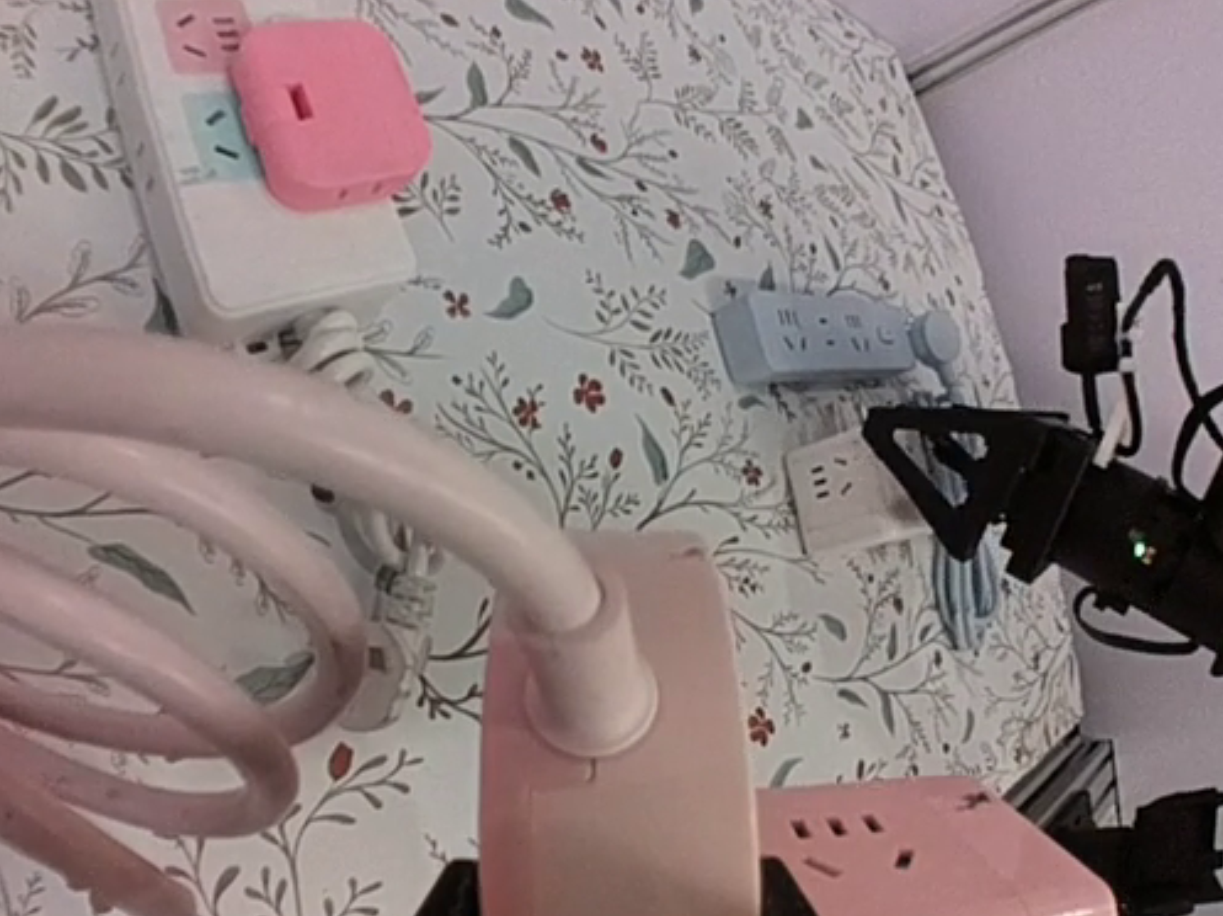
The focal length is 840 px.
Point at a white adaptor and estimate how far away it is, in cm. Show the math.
Position in the image: (852, 506)
Edge pixels: (843, 434), (867, 547)
Size in the image = √((867 - 843)² + (547 - 434)²) = 116 px
Actual size ≈ 5.7 cm
Distance from the camera = focal length × actual size / size in the image = 840 × 5.7 / 116 = 41.3 cm
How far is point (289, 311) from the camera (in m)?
0.237
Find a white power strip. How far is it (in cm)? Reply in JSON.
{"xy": [244, 264], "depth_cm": 22.5}
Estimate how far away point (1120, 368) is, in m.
0.319
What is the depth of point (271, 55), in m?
0.229
